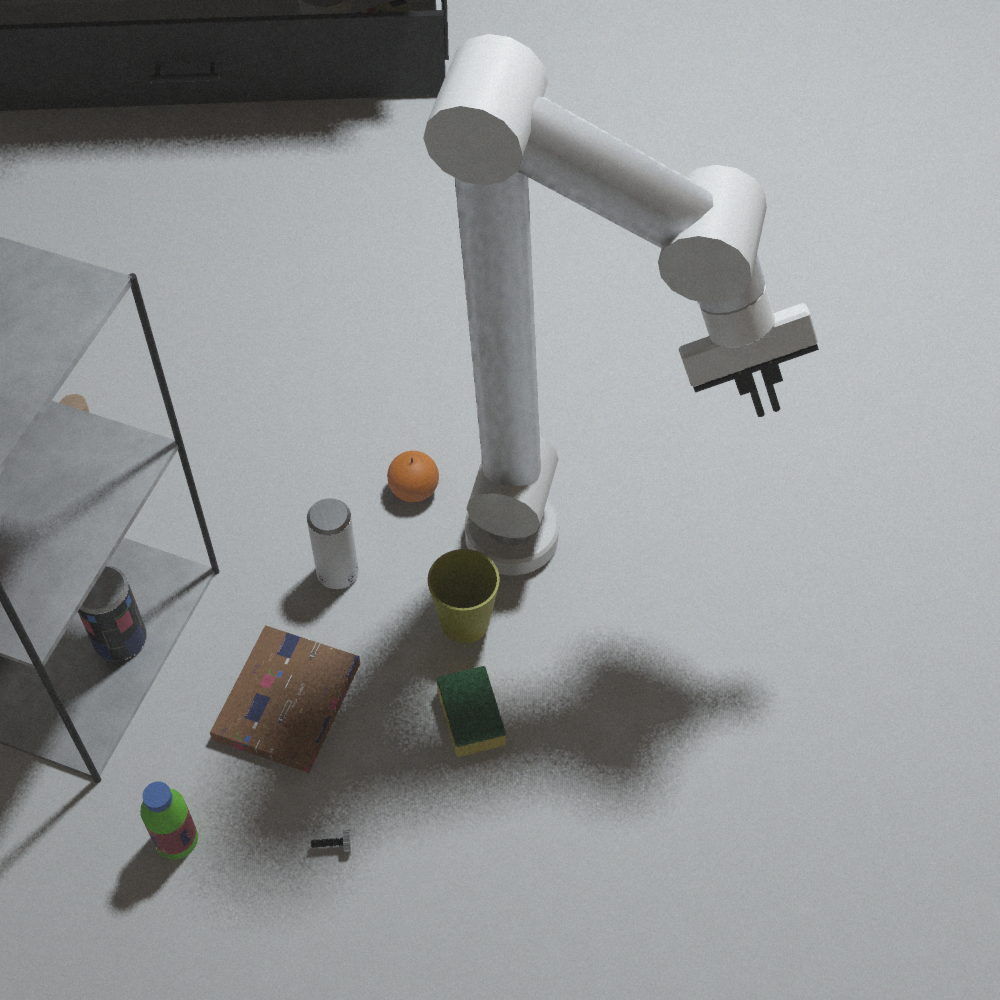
Range to the bottle at pixel (168, 821)? 1.65 meters
What's the camera-distance offset of the surface at (78, 403) beyond the bolt at pixel (334, 842)? 0.35 meters
What depth would a depth sensor at the camera report for the box at pixel (286, 698)? 1.81 meters
between the can at pixel (333, 543) and the surface at (602, 125) which is further from camera the surface at (602, 125)
What depth does the camera see the surface at (197, 588) at? 1.91 meters
Does the surface at (770, 392) or the surface at (935, 230) sit farther from the camera? the surface at (935, 230)
